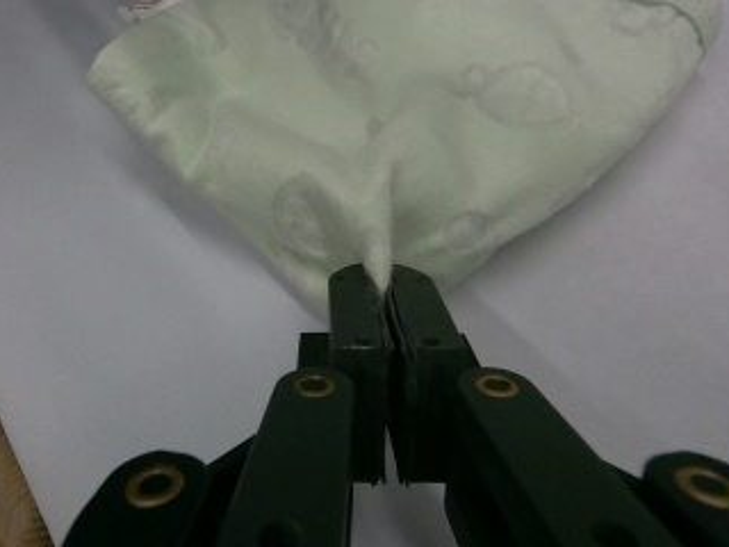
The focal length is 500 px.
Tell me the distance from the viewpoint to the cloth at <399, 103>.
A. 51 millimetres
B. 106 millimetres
B
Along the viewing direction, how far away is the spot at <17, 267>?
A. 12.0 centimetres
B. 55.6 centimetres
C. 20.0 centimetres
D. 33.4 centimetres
A
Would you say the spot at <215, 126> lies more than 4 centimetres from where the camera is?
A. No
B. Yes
B
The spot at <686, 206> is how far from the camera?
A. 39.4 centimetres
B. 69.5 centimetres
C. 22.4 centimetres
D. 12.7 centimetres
D
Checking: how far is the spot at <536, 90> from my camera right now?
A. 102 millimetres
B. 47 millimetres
A
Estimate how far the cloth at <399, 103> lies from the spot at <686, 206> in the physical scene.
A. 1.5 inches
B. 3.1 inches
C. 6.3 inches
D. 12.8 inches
B
